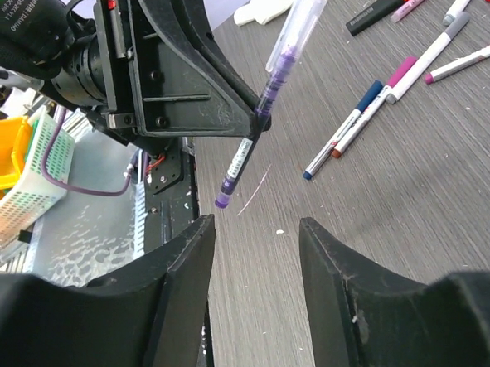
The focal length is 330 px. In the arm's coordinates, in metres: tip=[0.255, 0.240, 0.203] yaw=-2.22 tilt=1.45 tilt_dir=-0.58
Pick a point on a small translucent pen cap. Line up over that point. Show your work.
Small translucent pen cap: pixel (304, 13)
Spot straight below the gripper: (370, 300)
Error right in the picture: about 0.044 m, after correcting for the viewing angle (in raw pixels, the point is left of the landing spot)
Error up in the picture: about 0.089 m
Picture right, in the arm's axes = (cos(yaw), sin(yaw)) = (cos(-2.22), sin(-2.22)) = (-0.605, -0.797)
Picture up, in the arm's axes = (-sin(yaw), cos(yaw)) = (0.797, -0.605)
Move = error right * picture right + error up * picture up = 0.044 * (-0.605, -0.797) + 0.089 * (0.797, -0.605) = (0.044, -0.089) m
Target = tip + move = (0.255, 0.240) + (0.044, -0.089) = (0.299, 0.151) m
Distance to move = sqrt(0.044^2 + (-0.089)^2) = 0.099 m
Lined up to begin with (within 0.02 m)? 0.099 >= 0.02, so no
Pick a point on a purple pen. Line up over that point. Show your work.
Purple pen: pixel (411, 2)
Spot straight below the gripper: (370, 300)
Error right in the picture: about 0.117 m
Error up in the picture: about 0.336 m
Picture right, in the arm's axes = (cos(yaw), sin(yaw)) = (cos(-2.22), sin(-2.22)) = (-0.605, -0.797)
Picture up, in the arm's axes = (-sin(yaw), cos(yaw)) = (0.797, -0.605)
Move = error right * picture right + error up * picture up = 0.117 * (-0.605, -0.797) + 0.336 * (0.797, -0.605) = (0.197, -0.297) m
Target = tip + move = (0.255, 0.240) + (0.197, -0.297) = (0.452, -0.057) m
Distance to move = sqrt(0.197^2 + (-0.297)^2) = 0.356 m
Lined up to begin with (within 0.02 m)? 0.356 >= 0.02, so no
